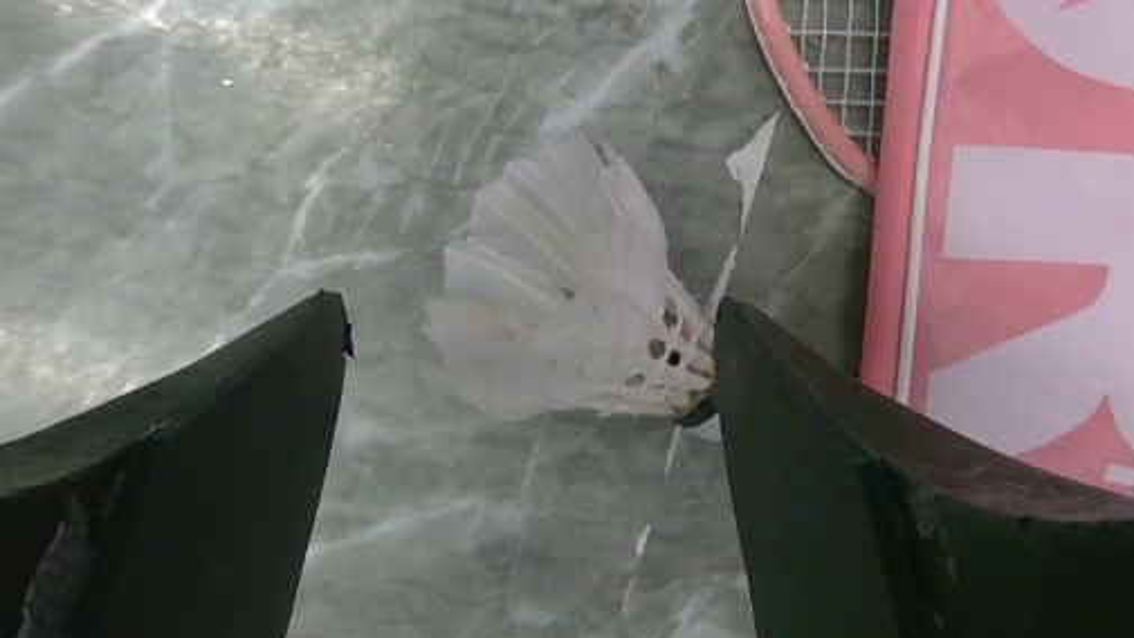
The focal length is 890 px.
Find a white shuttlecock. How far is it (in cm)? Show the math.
Location: (562, 315)
Opposite edges: (560, 407), (602, 146)
Size in the image = √((602 − 560)² + (407 − 146)²) = 264 px
Real size ≈ 5.8 cm
Distance from the camera = focal length × real size ÷ size in the image = 890 × 5.8 ÷ 264 = 19.6 cm
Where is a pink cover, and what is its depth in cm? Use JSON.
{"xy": [1065, 288], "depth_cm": 21.2}
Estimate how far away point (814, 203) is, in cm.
23.7
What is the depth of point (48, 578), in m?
0.065
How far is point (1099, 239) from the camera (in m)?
0.211
